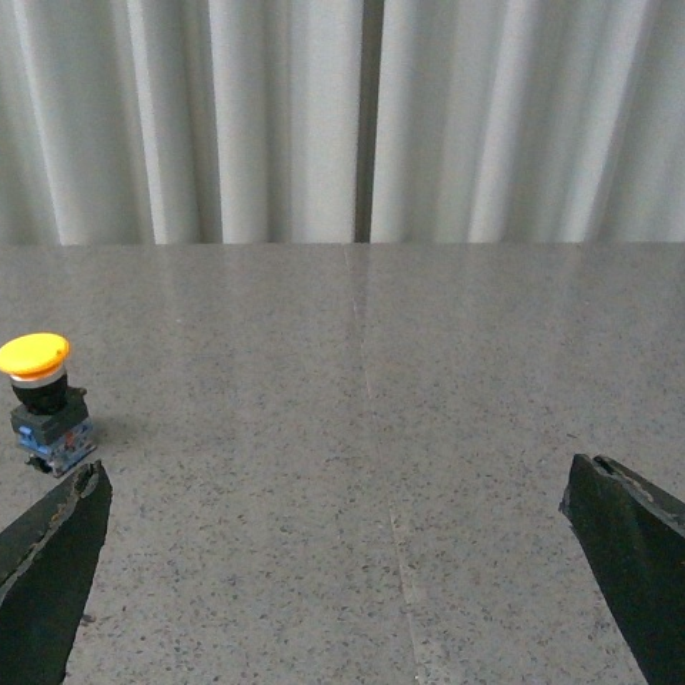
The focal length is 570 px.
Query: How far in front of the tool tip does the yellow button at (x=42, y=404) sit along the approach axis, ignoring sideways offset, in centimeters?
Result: 17.5 centimeters ahead.
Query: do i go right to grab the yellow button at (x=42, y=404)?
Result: no
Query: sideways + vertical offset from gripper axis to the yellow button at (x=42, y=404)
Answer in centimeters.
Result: It's 13.6 centimeters left and 11.0 centimeters down in the gripper's frame.
